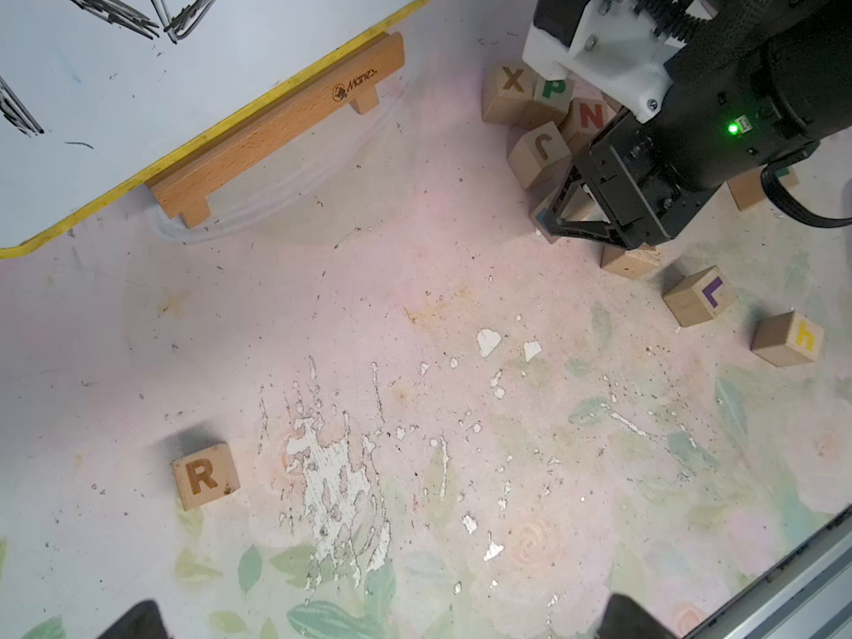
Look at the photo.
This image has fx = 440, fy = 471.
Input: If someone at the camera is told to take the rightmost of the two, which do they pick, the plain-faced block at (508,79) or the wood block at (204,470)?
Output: The plain-faced block
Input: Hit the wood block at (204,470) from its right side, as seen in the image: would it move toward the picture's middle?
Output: No
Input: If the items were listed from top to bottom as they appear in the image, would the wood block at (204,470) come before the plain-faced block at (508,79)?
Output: No
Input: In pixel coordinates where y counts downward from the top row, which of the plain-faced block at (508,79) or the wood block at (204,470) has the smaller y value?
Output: The plain-faced block
